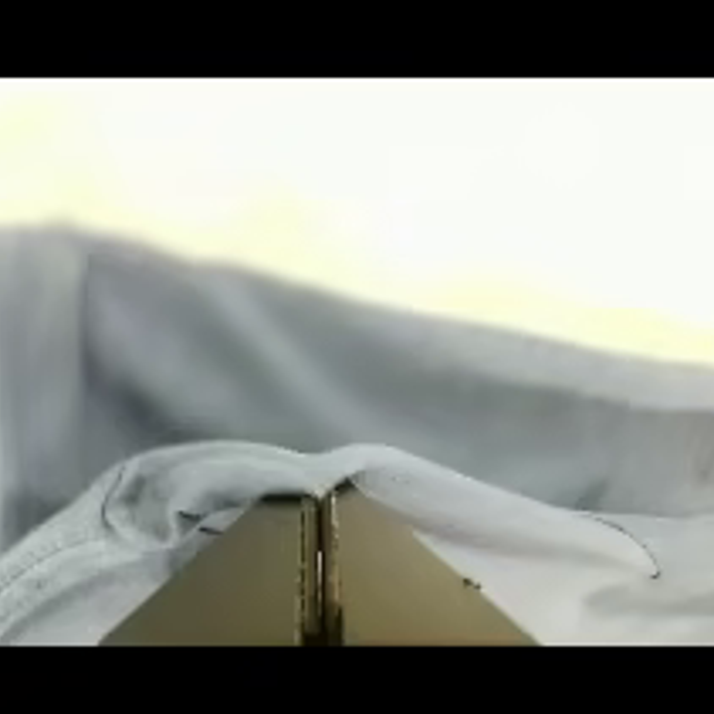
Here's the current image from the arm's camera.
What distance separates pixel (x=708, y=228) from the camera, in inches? 12.7 in
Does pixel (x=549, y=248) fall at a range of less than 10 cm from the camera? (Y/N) N
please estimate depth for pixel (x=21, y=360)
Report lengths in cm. 19.5 cm
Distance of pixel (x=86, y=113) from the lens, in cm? 19.0 cm
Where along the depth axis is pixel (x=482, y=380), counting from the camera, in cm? 27.9 cm
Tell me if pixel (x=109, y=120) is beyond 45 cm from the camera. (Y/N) N
